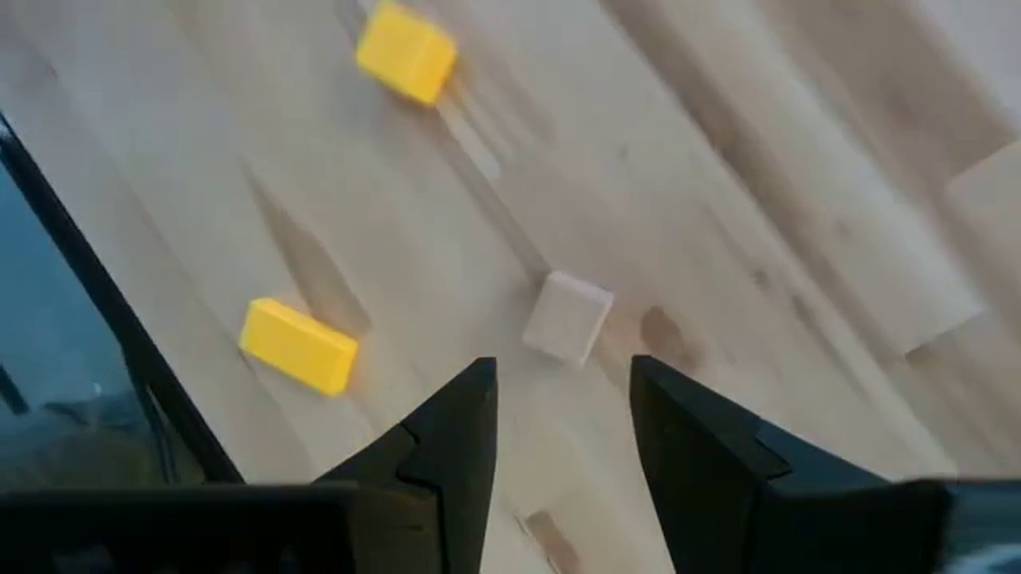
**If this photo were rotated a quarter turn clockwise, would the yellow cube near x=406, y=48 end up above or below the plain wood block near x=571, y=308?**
Above

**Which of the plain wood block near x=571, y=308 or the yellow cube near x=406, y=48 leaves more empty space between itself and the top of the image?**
The plain wood block

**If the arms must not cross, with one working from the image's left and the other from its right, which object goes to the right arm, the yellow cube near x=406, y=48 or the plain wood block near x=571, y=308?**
The plain wood block

